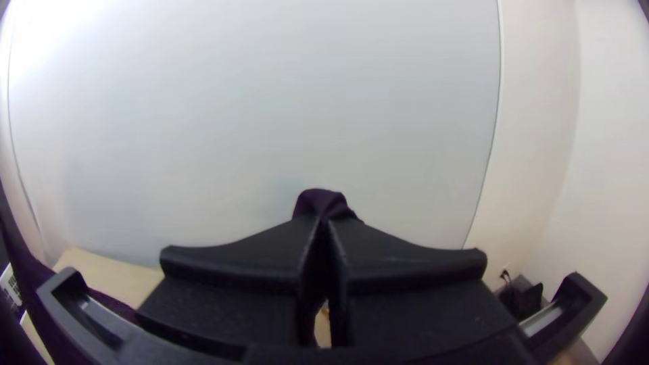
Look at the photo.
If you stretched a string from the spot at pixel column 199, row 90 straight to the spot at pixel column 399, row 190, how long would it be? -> I'd say 513 millimeters.
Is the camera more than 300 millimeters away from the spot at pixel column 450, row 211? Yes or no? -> yes
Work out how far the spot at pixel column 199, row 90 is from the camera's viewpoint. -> Approximately 400 millimeters.
